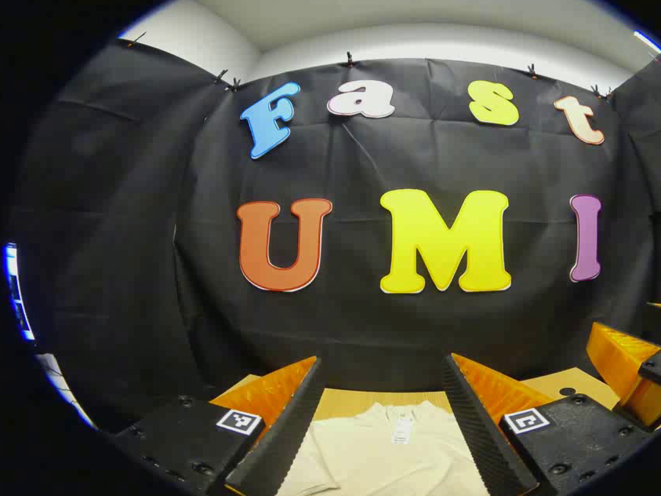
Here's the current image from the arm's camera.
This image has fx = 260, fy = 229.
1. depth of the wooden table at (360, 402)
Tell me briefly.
Looks like 20.6 in.
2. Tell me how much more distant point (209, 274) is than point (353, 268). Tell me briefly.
About 4.0 in further away.
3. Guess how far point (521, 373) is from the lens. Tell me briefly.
I'd estimate 18.5 in.
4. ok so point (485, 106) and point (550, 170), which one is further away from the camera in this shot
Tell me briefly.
Point (485, 106) lies farther out.
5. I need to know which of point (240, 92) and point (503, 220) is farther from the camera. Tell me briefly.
The more distant is point (240, 92).
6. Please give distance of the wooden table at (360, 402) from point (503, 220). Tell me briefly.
approx 25.7 in
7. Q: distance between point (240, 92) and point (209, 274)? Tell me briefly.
About 32.7 in apart.
